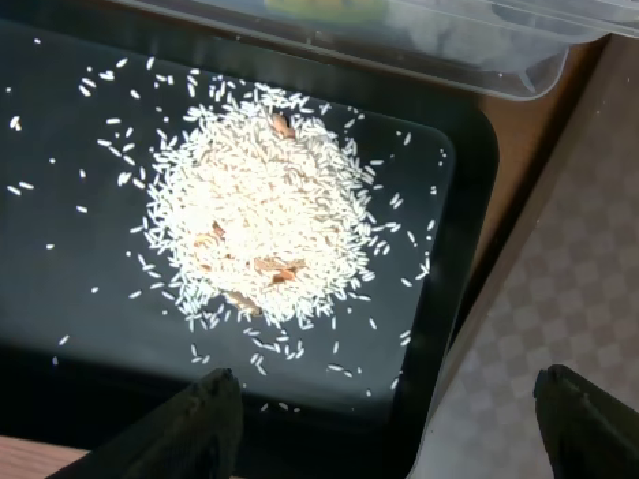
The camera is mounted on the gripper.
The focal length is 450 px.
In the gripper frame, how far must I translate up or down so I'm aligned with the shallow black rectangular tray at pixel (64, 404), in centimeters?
Jog 10.1 cm down.
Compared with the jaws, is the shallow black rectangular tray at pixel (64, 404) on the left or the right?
Easy: left.
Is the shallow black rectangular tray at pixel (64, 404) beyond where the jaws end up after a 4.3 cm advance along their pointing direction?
yep
